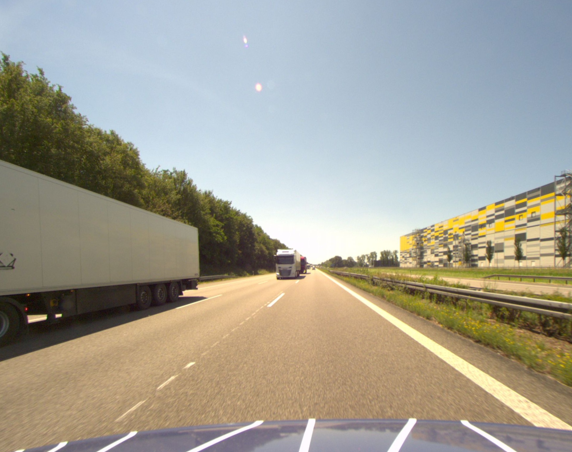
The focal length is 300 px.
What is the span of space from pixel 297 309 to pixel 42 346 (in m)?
7.48

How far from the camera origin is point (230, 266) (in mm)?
60142

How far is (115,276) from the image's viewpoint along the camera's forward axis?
1030 cm

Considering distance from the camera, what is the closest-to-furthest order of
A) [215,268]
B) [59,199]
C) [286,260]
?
[59,199] → [286,260] → [215,268]

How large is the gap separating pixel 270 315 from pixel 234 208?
6466 cm

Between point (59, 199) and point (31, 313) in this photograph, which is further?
point (59, 199)

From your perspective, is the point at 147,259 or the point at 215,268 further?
the point at 215,268

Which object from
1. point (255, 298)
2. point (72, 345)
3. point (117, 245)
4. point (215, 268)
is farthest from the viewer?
point (215, 268)

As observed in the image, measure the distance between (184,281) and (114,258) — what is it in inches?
270

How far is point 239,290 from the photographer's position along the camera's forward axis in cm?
2158

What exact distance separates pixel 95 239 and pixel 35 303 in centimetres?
234

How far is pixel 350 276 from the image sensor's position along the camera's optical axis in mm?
32810

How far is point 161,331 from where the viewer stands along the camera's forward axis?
8160mm

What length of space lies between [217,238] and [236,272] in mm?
9698

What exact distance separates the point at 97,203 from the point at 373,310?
9632 mm

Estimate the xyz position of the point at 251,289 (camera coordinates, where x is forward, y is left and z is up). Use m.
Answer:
(22.88, 2.56, -4.95)

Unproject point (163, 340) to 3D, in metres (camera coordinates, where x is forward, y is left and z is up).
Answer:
(7.06, 2.91, -2.75)

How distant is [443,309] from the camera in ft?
32.3

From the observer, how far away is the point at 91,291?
9.20 meters

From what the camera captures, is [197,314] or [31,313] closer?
[31,313]

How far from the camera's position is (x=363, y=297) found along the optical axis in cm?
1435

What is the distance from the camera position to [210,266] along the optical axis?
160 ft

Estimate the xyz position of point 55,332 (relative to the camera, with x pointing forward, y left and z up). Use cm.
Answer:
(872, 652, -306)
